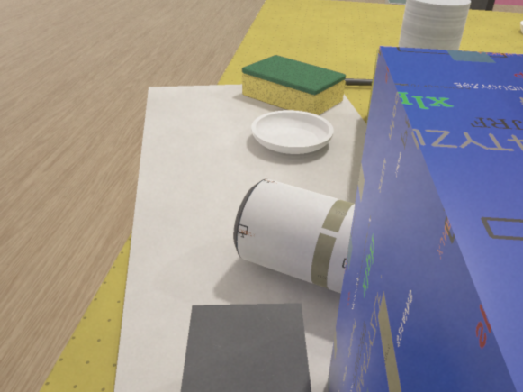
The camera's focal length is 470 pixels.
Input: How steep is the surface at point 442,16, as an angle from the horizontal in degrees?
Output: 90
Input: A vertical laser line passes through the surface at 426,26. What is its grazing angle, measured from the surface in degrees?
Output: 0
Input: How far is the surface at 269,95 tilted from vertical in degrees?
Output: 0
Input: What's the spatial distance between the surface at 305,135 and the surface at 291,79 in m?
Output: 0.076
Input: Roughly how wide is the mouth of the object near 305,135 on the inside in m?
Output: 0.069
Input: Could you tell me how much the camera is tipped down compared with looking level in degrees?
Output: 34
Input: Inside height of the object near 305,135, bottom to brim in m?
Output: 0.012
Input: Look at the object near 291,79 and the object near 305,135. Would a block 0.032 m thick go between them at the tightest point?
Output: no
